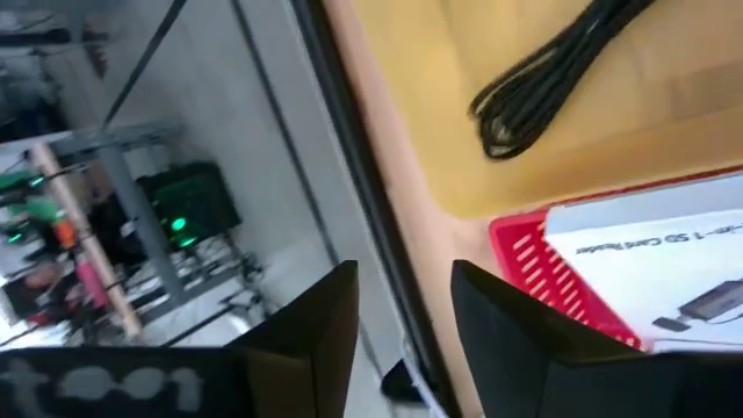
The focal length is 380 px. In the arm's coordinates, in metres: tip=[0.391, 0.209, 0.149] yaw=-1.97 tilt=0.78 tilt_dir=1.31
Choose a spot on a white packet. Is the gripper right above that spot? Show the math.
White packet: pixel (662, 256)
Where the gripper would land: (541, 191)
Gap right in the image ≈ 0.049 m
Gap up in the image ≈ -0.012 m
Image right, in the arm's axes = (cos(yaw), sin(yaw)) = (cos(-1.97), sin(-1.97)) = (-0.389, -0.921)
Image up, in the arm's axes = (-sin(yaw), cos(yaw)) = (0.921, -0.389)
Move = gap right · image right + gap up · image up = 0.049 · (-0.389, -0.921) + (-0.012) · (0.921, -0.389) = (-0.030, -0.040) m
New position = tip + move = (0.391, 0.209) + (-0.030, -0.040) = (0.361, 0.169) m
Distance to move = √((-0.030)² + (-0.040)²) = 0.050 m
Lined up (within 0.02 m)? 0.050 ≥ 0.02, so no
